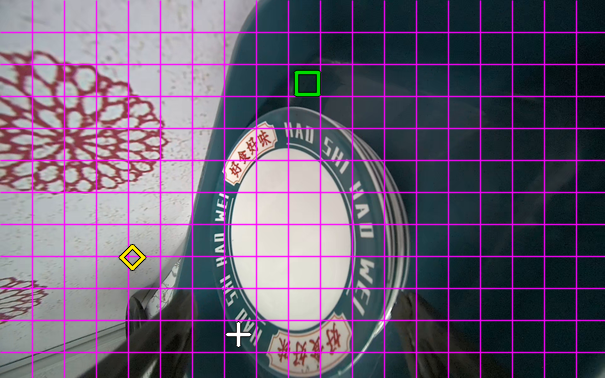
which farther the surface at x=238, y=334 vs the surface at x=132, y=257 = surface at x=132, y=257
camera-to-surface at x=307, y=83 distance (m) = 0.21
